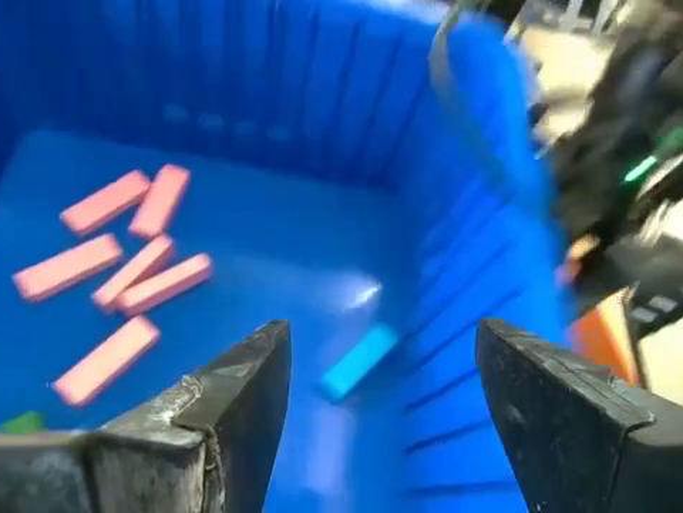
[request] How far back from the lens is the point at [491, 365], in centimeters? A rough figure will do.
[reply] 10
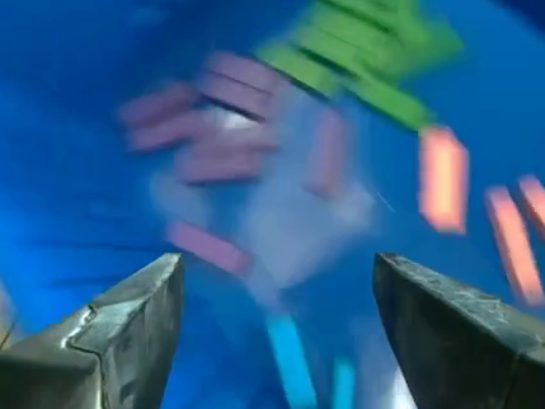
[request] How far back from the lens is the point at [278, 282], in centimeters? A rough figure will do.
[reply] 38
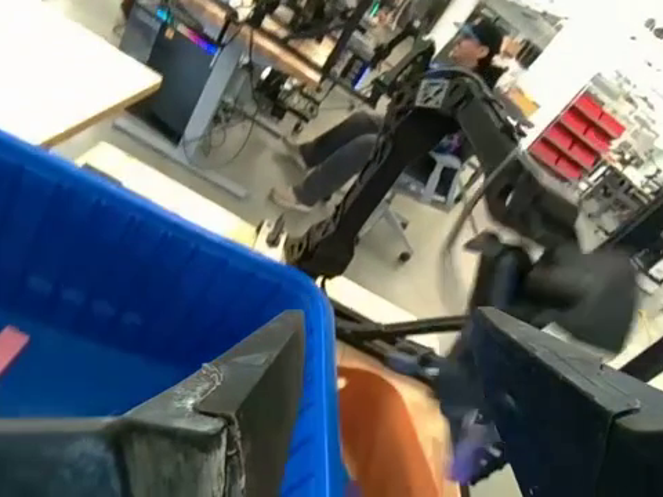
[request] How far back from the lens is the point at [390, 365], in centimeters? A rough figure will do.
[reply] 72
